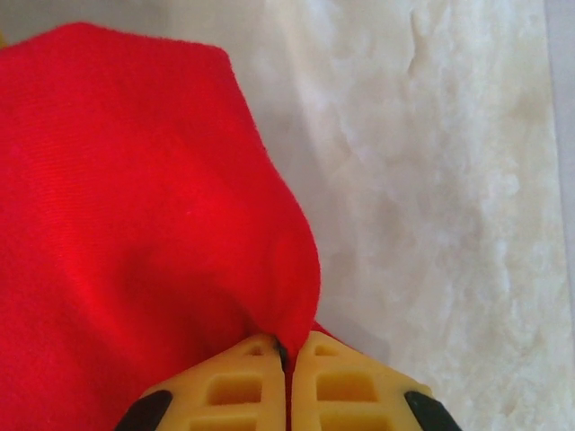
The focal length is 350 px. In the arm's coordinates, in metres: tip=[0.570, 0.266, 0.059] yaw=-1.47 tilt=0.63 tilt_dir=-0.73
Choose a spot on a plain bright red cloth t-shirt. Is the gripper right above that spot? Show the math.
Plain bright red cloth t-shirt: at (158, 246)
Spot straight below the gripper: (232, 310)
Error right in the image ≈ -0.028 m
Error up in the image ≈ 0.026 m
Image right, in the arm's axes = (cos(yaw), sin(yaw)) = (cos(-1.47), sin(-1.47)) = (0.101, -0.995)
Image up, in the arm's axes = (-sin(yaw), cos(yaw)) = (0.995, 0.101)
Move = error right × image right + error up × image up = -0.028 × (0.101, -0.995) + 0.026 × (0.995, 0.101) = (0.023, 0.030) m
Target = tip + move = (0.570, 0.266) + (0.023, 0.030) = (0.593, 0.296) m
Distance to move = √(0.023² + 0.030²) = 0.038 m
Lined up (within 0.02 m)? 0.038 ≥ 0.02, so no
